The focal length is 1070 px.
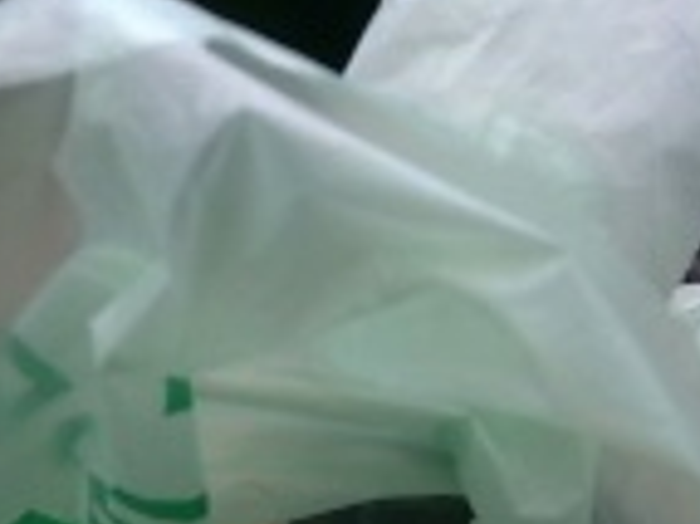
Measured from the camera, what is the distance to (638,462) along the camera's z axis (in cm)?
6.8

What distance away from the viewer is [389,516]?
0.272 feet

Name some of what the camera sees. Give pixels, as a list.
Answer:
- bag (124,404)

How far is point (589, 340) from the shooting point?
0.230ft

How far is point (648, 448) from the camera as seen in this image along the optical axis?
0.222 feet

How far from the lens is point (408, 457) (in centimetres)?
8.1

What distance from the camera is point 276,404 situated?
82mm
